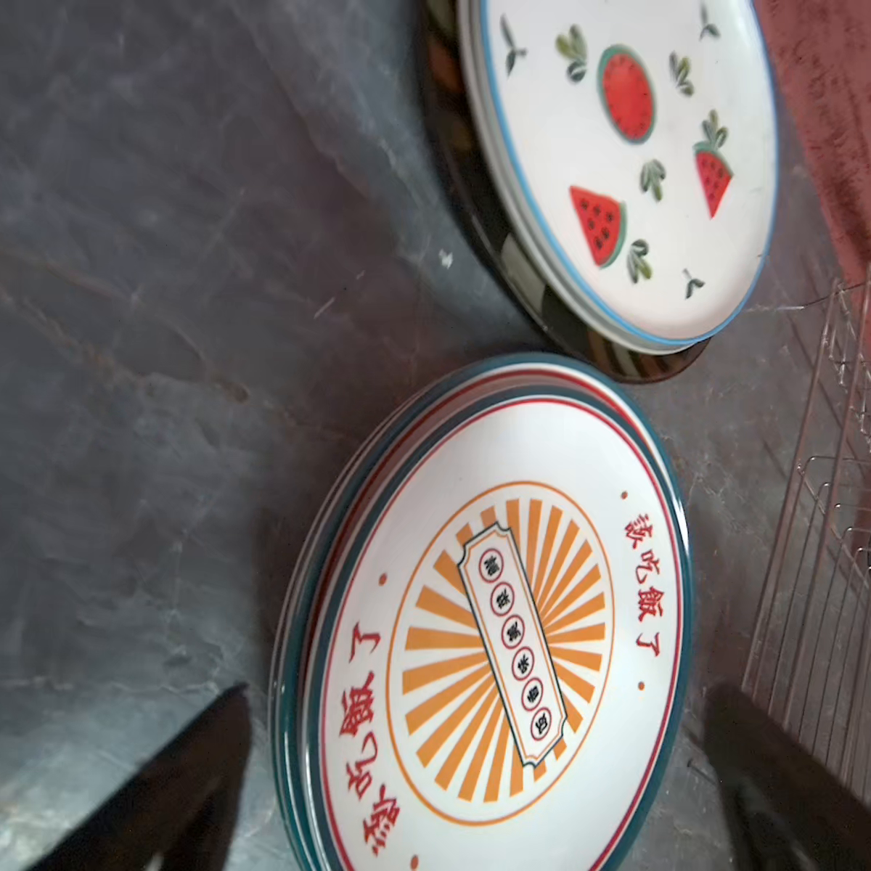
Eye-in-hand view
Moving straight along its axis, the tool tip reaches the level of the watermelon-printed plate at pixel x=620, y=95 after 20 cm.
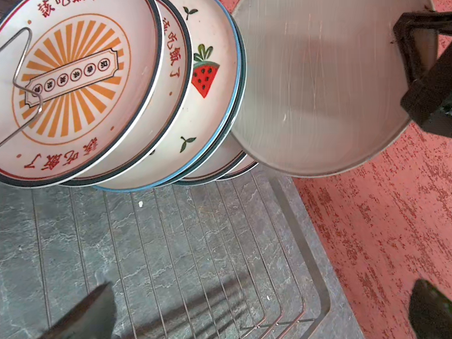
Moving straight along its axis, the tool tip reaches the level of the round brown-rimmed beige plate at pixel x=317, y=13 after 24 cm.
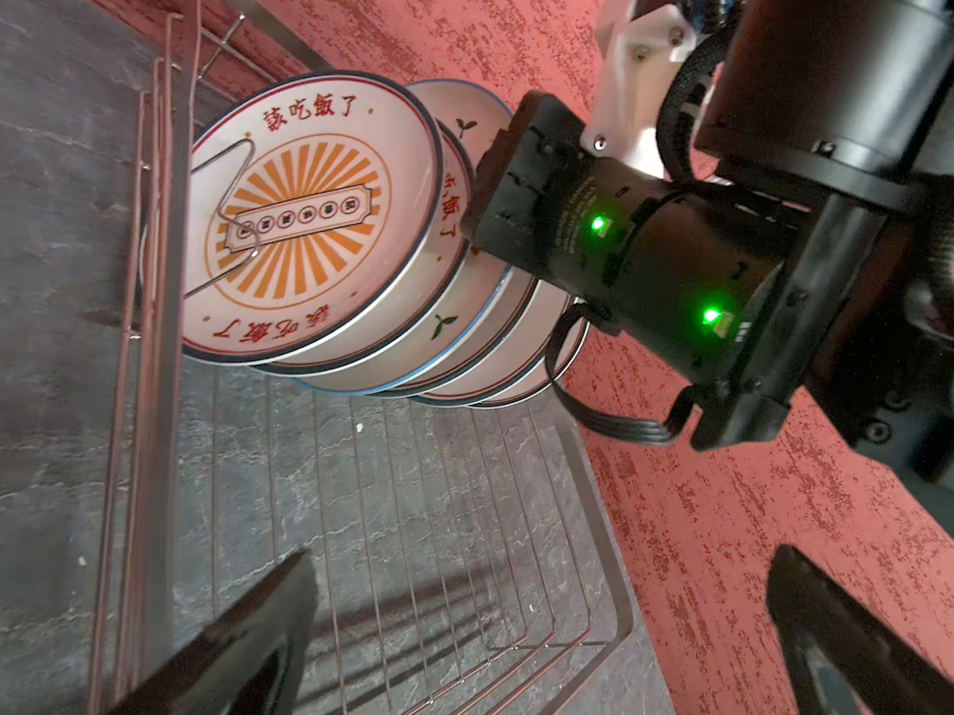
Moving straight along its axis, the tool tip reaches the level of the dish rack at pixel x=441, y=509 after 21 cm.
